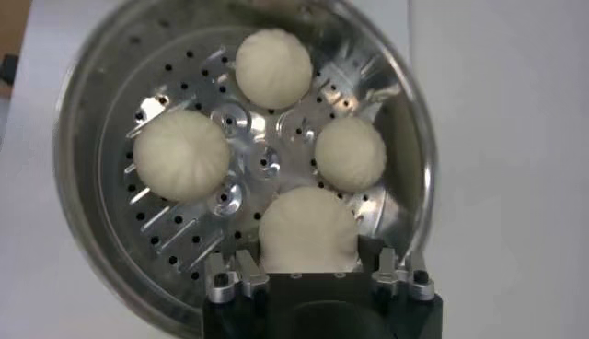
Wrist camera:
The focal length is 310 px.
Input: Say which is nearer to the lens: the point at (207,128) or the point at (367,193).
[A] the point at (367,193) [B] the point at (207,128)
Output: [B] the point at (207,128)
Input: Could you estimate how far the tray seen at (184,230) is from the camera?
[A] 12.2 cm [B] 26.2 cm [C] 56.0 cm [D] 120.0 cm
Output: [B] 26.2 cm
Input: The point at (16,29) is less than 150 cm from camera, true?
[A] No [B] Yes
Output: [B] Yes
